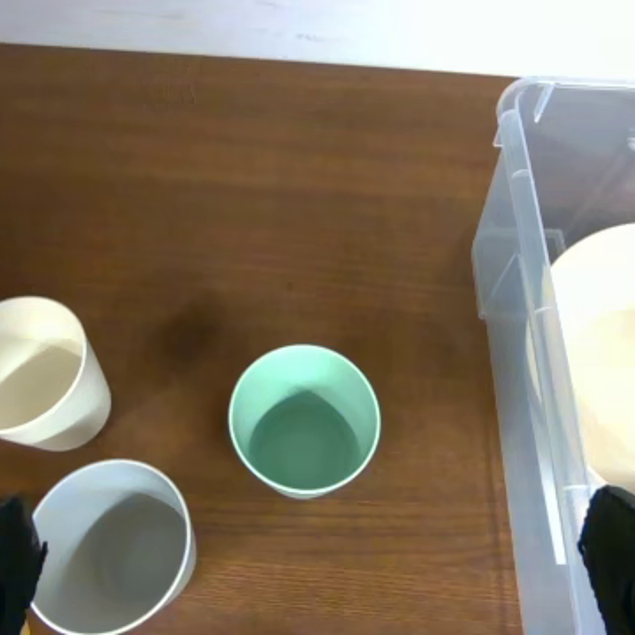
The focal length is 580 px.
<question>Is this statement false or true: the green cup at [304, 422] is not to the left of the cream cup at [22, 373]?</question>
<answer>true</answer>
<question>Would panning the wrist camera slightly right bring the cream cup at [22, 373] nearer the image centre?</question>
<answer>no</answer>
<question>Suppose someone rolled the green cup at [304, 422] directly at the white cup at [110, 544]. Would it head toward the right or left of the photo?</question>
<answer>left</answer>
